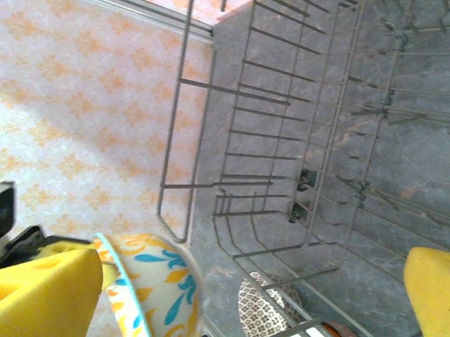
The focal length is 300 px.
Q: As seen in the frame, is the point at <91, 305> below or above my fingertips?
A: The point at <91, 305> appears below the fingertips in the frame.
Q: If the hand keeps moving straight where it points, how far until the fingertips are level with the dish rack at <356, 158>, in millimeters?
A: 295 millimeters.
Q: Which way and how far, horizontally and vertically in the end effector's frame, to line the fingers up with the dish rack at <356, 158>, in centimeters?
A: It's 14.1 centimeters right and 12.1 centimeters down in the gripper's frame.
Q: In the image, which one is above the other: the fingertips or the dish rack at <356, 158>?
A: The dish rack at <356, 158> appears above the fingertips in the image.
